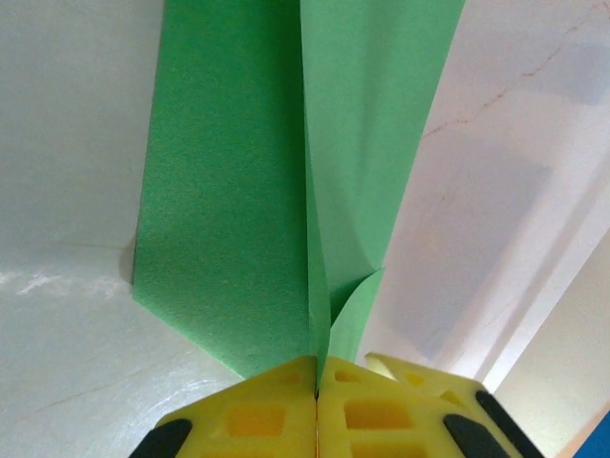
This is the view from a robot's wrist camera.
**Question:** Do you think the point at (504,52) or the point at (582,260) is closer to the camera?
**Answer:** The point at (504,52).

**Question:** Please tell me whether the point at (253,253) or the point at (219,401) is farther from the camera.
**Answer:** The point at (253,253).

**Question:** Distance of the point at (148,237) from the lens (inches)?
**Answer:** 3.8 in.

